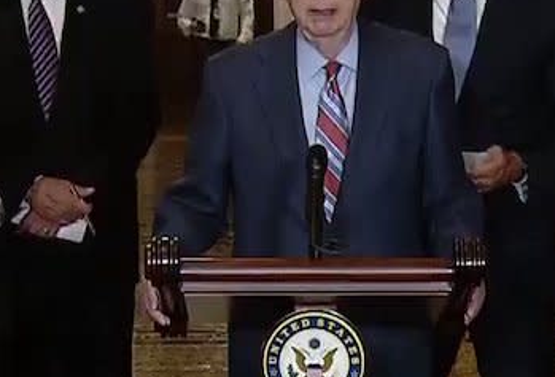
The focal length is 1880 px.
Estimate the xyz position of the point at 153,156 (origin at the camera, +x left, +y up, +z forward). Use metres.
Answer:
(1.07, 0.27, 16.20)

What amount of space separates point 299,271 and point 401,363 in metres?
0.59

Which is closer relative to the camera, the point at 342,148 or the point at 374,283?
the point at 374,283

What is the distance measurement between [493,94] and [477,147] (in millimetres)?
128

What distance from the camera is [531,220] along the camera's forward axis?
4402mm

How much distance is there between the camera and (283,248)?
365 centimetres

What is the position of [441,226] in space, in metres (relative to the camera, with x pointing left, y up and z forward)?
(-0.32, -0.08, 3.69)

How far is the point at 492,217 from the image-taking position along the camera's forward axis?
4.42m

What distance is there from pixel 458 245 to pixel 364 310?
0.21m

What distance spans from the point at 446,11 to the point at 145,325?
15.6ft

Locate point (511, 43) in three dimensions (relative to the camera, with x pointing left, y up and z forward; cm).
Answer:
(-54, 34, 434)

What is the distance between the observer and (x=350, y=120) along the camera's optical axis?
3.65 m

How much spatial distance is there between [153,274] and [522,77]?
58.9 inches

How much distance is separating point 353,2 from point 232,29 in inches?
560

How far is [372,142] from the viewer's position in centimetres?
363

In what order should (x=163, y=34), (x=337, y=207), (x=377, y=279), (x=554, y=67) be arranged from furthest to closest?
(x=163, y=34) → (x=554, y=67) → (x=337, y=207) → (x=377, y=279)

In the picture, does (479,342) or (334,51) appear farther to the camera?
(479,342)

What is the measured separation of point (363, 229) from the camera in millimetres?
3631

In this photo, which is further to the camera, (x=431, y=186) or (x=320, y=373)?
(x=431, y=186)

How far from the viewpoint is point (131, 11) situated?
4933mm

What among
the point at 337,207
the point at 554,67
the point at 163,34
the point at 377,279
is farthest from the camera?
the point at 163,34

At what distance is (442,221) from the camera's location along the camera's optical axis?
12.1 feet

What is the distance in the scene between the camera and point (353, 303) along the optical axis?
3.15 meters
